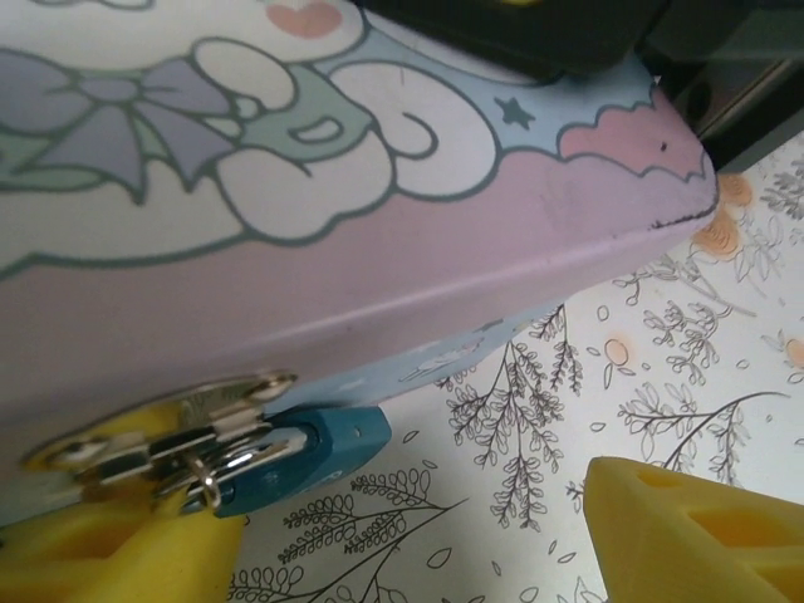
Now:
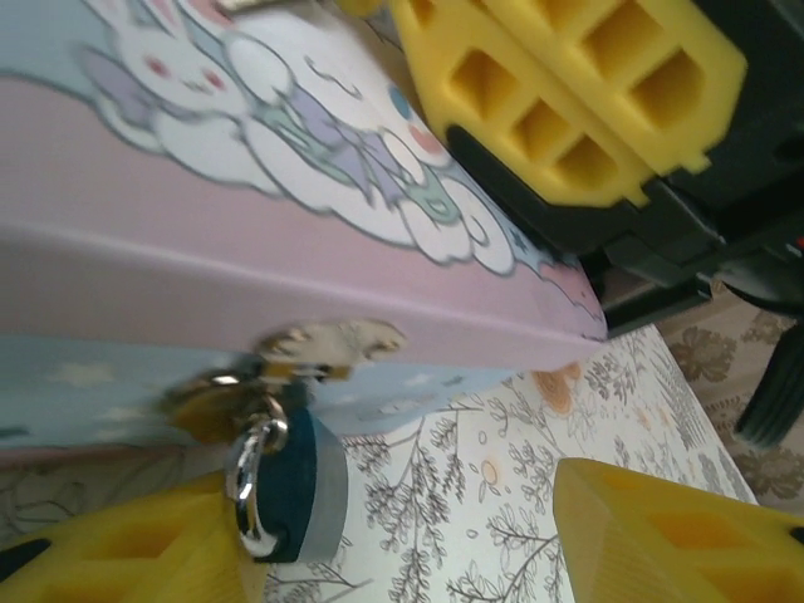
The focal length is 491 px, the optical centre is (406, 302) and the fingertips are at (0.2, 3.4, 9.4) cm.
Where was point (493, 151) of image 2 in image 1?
out of view
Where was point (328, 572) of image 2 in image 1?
[412, 499]
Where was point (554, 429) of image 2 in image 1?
[713, 277]
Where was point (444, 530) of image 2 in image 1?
[557, 430]
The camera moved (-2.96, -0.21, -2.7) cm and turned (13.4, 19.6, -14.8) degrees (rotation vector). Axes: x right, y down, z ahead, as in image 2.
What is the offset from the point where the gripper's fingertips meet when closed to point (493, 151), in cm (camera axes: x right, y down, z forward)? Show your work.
In image 1: out of view, so can't triangulate
Depth ≈ 9.2 cm
Right of the camera = (x - centre x) × depth / focal length = (493 - 406) × 9.2 / 491 = 1.6 cm
Down from the camera = (y - centre y) × depth / focal length = (151 - 302) × 9.2 / 491 = -2.8 cm
Offset = (right, down, depth) - fingertips = (1.6, -2.8, 9.2) - (0.2, 3.4, 9.4) = (1.4, -6.2, -0.2) cm
If I closed now, would that point be between the fingertips? no
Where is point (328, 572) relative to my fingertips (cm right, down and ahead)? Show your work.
In image 1: (412, 499)
Lens distortion: small
Without the rotation = (412, 499) rotated by (-13.4, -19.6, 14.8) degrees = (145, 642)
Disparity in x = 145 - 328 = -183 px
Pixels from centre = 145 - 406 = -261 px
Depth = (focal length × move right - pixels from centre × move ahead) / disparity = (491 × (-2.96) - (-261) × (-2.7)) / (-183) = (-1453.36 - 704.7) / (-183) = -2158.06 / (-183) = 11.8 cm
Right of the camera = (x - centre x) × depth / focal length = (328 - 406) × 11.8 / 491 = -1.9 cm
Down from the camera = (y - centre y) × depth / focal length = (572 - 302) × 11.8 / 491 = 6.5 cm
Offset = (right, down, depth) - fingertips = (-1.9, 6.5, 11.8) - (0.2, 3.4, 9.4) = (-2.1, 3.1, 2.4) cm
If I closed now, would that point be between the fingertips? no
